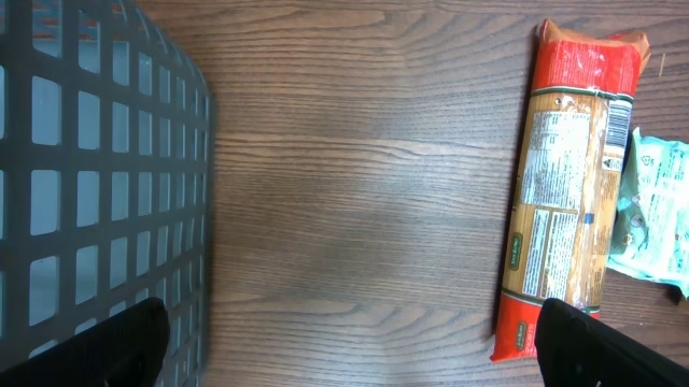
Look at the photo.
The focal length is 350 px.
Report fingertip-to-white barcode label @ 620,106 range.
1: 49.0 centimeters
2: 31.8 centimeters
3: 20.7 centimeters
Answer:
2: 31.8 centimeters
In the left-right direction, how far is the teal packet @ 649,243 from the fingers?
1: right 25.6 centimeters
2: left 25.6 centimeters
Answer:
1: right 25.6 centimeters
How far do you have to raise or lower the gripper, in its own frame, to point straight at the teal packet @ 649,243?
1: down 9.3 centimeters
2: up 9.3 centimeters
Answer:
1: down 9.3 centimeters
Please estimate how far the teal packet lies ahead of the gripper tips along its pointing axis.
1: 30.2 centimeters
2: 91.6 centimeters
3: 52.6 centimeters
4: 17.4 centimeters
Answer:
4: 17.4 centimeters
